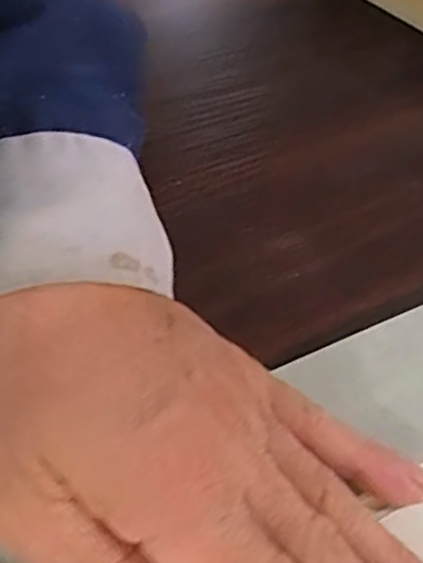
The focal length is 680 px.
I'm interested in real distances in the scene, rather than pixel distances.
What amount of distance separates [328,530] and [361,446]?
1.31 inches

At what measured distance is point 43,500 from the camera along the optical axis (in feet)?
0.633

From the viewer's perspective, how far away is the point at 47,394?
0.637 ft

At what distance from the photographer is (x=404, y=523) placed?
24.7 centimetres

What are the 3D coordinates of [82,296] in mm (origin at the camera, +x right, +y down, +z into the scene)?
(-40, 4, 215)

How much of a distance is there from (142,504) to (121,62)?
16.3cm

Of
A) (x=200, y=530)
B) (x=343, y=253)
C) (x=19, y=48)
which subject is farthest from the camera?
(x=343, y=253)

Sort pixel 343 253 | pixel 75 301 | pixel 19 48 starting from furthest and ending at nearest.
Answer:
pixel 343 253 > pixel 19 48 > pixel 75 301

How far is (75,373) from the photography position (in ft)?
0.648

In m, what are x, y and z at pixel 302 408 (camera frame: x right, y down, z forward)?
(0.030, 0.041, 0.240)

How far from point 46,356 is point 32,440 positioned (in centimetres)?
2.2

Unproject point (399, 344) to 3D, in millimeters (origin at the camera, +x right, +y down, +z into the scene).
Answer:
(73, 23, 277)

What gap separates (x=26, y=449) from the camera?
0.192m

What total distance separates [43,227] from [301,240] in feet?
0.394

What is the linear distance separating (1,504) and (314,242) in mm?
167

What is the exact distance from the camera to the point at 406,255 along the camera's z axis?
0.993 ft

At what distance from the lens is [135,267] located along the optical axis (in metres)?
0.236

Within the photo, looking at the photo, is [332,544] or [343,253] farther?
[343,253]

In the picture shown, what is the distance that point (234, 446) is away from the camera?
208 millimetres

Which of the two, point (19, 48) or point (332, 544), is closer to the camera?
point (332, 544)

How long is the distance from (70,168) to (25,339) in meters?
0.062

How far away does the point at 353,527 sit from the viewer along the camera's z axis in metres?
0.223
